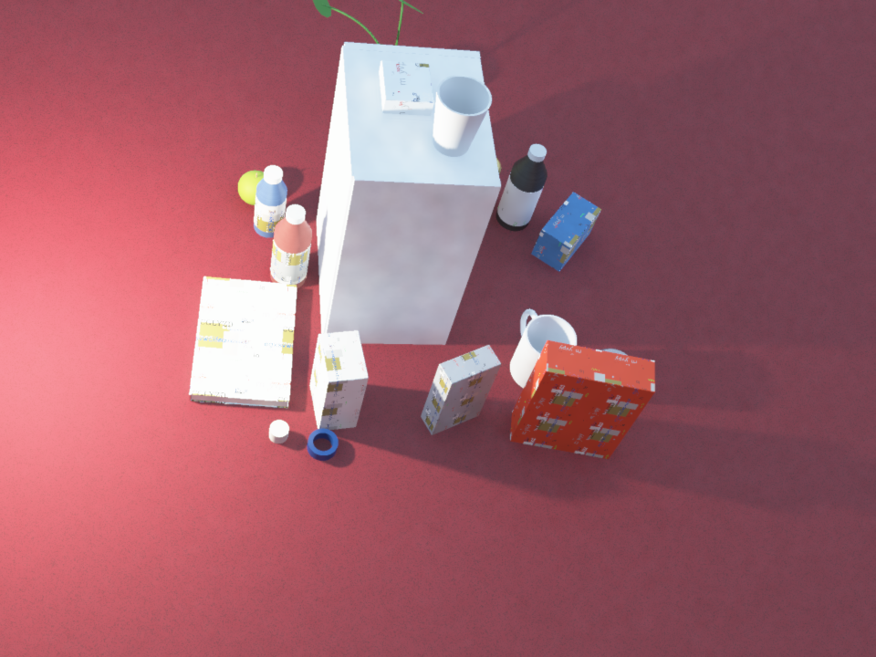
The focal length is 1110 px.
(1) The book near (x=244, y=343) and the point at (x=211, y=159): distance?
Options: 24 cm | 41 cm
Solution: 41 cm
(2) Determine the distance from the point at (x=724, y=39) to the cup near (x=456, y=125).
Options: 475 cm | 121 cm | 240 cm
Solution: 121 cm
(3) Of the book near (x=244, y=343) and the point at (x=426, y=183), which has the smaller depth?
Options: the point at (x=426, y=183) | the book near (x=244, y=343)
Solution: the point at (x=426, y=183)
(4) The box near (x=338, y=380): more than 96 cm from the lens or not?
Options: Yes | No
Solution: Yes
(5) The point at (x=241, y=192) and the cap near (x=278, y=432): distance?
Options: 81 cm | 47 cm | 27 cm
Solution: 47 cm
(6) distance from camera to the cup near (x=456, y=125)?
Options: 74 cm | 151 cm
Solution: 151 cm
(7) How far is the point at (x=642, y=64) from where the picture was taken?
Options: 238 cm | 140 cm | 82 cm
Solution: 238 cm
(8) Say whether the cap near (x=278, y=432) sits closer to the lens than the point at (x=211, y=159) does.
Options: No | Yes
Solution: Yes
